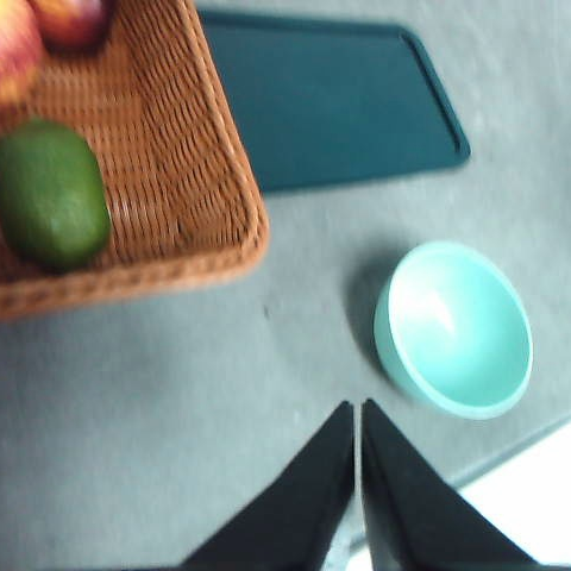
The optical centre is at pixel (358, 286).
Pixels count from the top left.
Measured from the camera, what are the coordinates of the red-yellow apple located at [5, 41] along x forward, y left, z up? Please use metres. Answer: (0.269, 0.176, 0.122)
